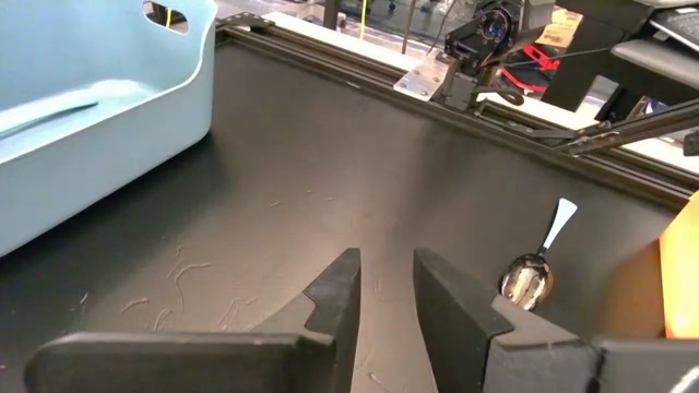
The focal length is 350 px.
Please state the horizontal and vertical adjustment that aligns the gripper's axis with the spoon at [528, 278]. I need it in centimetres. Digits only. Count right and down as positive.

[12.8, 9.9]

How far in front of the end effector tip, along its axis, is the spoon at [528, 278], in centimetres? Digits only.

14.5

